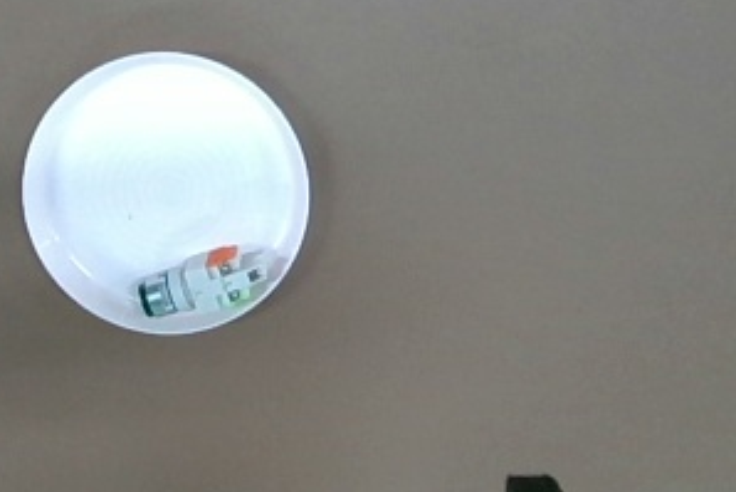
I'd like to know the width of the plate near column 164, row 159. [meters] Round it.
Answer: ~0.18 meters
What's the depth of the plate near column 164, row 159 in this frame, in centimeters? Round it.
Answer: ~62 centimeters
